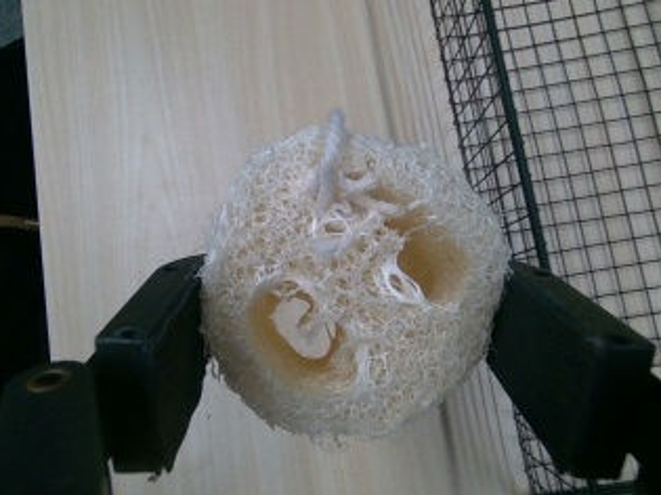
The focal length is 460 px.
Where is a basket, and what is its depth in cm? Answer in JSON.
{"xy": [599, 87], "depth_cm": 25.1}
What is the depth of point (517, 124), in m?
0.17
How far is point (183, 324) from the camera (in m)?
0.08
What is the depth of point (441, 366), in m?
0.07
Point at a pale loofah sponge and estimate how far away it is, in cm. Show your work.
Position in the image: (355, 267)
Edges: (294, 431), (404, 147)
Span in pixels = √((404 - 294)² + (431 - 147)²) = 305 px
Physical span ≈ 5.1 cm
Distance from the camera = focal length · physical span / span in pixels = 460 · 5.1 / 305 = 7.7 cm
